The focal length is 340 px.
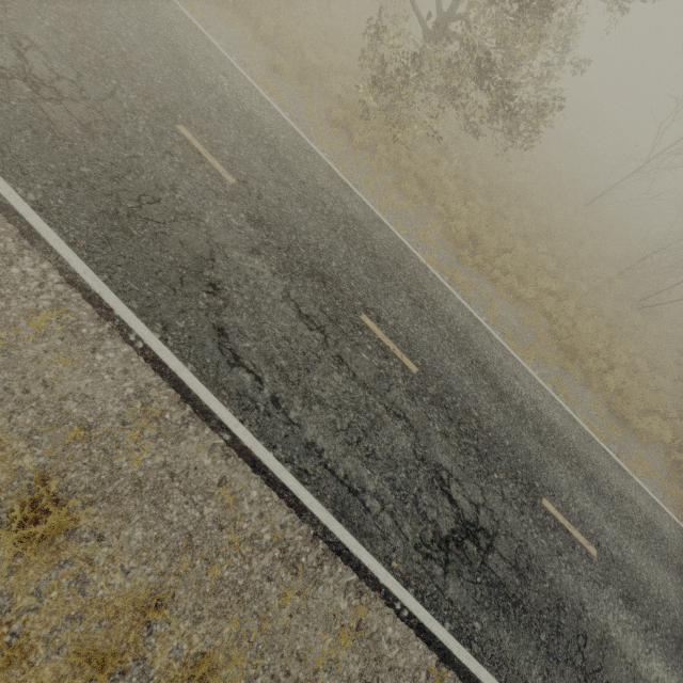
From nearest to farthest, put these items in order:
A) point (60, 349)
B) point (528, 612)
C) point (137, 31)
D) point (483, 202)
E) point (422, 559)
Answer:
point (60, 349) → point (422, 559) → point (528, 612) → point (137, 31) → point (483, 202)

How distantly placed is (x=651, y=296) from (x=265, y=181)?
801 inches

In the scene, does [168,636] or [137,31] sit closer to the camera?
[168,636]

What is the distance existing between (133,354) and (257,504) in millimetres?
2959

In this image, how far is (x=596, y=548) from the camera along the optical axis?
7859 millimetres

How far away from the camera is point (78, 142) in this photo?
6.22 meters

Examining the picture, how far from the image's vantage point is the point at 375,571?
17.7 ft

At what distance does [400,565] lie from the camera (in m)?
5.61

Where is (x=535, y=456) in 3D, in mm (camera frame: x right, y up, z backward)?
(4715, -2792, -8312)

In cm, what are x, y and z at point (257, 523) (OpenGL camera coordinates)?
(-124, -268, -504)

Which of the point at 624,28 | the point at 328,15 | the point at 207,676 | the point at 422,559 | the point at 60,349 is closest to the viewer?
the point at 207,676

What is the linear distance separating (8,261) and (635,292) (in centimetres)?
2531

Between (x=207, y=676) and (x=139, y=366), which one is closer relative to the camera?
(x=207, y=676)

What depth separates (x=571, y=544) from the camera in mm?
7531

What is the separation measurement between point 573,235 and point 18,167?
20913 millimetres

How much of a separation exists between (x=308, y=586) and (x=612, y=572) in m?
7.35

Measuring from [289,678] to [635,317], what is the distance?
19.6m

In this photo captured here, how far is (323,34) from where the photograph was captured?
596 inches

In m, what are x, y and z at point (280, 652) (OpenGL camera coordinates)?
(-0.81, -4.09, -4.49)

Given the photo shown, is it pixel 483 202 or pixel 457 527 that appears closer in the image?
pixel 457 527

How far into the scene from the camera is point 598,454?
981 cm
